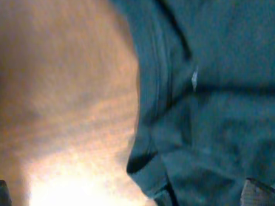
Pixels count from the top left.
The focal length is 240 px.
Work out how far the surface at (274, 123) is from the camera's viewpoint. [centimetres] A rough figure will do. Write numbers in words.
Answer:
Eighteen centimetres.
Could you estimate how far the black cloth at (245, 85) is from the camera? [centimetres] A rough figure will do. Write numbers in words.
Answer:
Eighteen centimetres.
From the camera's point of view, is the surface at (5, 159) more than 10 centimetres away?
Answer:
Yep.
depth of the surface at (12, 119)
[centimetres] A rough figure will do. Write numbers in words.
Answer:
Twenty-two centimetres.
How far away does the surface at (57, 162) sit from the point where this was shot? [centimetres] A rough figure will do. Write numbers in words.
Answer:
Twenty-one centimetres.
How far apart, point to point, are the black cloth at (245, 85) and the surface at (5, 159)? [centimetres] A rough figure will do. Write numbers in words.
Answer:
Twenty-two centimetres.
